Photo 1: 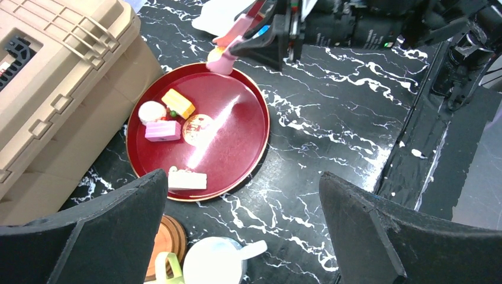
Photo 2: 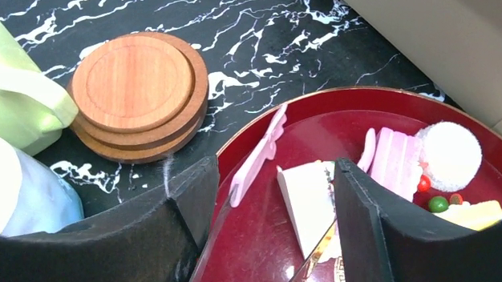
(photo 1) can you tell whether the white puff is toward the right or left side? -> Left
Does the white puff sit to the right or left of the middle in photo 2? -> Right
